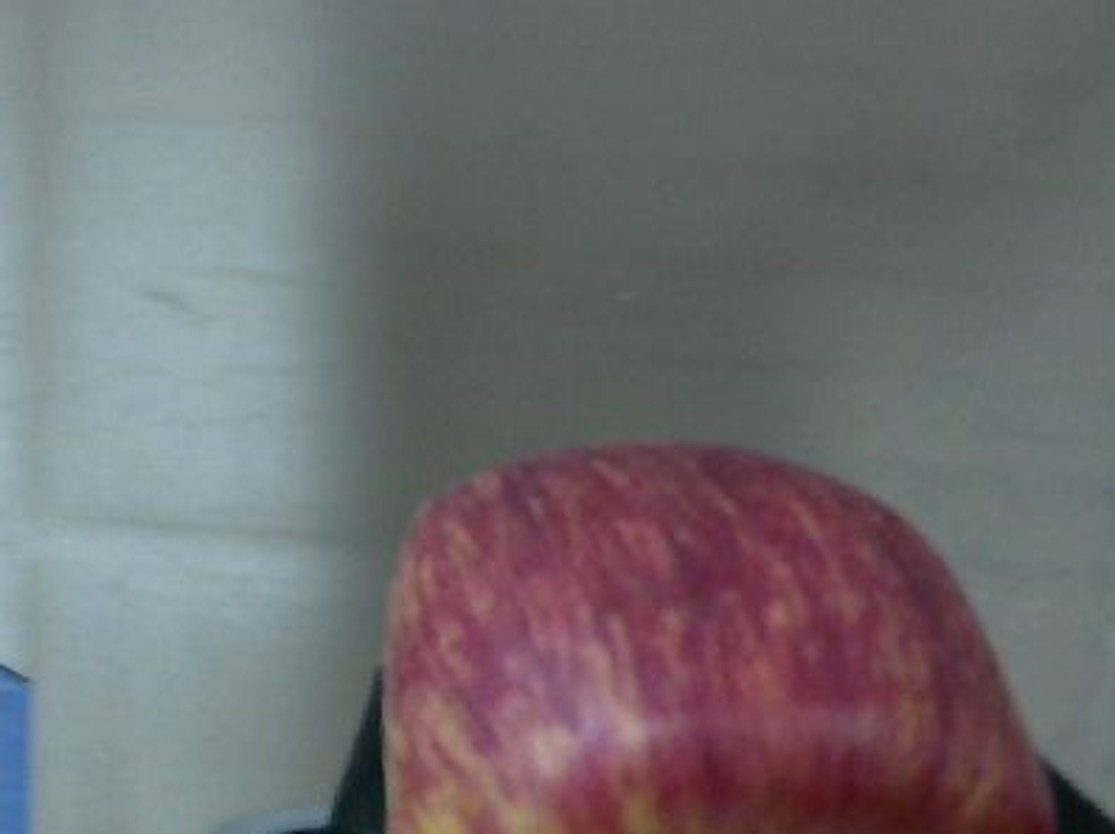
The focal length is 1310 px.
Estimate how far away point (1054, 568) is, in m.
0.26
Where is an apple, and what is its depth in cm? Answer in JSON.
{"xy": [703, 742], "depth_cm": 10.2}
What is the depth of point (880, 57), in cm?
24.0
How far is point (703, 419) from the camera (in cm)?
25.7
